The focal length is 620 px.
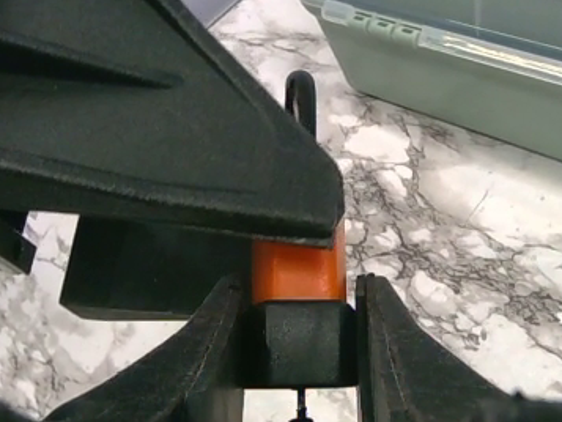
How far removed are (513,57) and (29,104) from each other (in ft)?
1.042

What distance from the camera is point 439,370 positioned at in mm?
86

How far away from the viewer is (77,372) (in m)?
0.470

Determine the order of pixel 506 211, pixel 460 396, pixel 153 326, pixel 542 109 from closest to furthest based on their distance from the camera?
pixel 460 396 → pixel 542 109 → pixel 506 211 → pixel 153 326

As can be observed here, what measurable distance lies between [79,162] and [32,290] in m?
0.465

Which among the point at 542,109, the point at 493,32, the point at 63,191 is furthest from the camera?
the point at 542,109

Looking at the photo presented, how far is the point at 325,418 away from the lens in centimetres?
38.9

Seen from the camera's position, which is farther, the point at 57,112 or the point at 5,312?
the point at 5,312

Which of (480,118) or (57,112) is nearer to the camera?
(57,112)

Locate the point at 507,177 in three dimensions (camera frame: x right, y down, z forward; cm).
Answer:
(16.9, -2.5, 44.7)

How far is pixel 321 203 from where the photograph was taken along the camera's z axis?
10.7cm

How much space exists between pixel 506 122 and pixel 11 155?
39.7cm

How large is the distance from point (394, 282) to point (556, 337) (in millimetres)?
112

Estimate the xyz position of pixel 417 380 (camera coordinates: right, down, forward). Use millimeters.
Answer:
(19, 23, 83)

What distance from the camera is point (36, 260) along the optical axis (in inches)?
21.68

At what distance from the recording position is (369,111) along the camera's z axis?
1.734 ft

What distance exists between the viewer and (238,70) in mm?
113

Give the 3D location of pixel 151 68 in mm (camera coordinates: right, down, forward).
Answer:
(-23, -25, 113)

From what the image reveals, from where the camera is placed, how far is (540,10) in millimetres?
336

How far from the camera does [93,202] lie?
10.3 cm

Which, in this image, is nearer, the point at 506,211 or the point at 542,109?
the point at 542,109
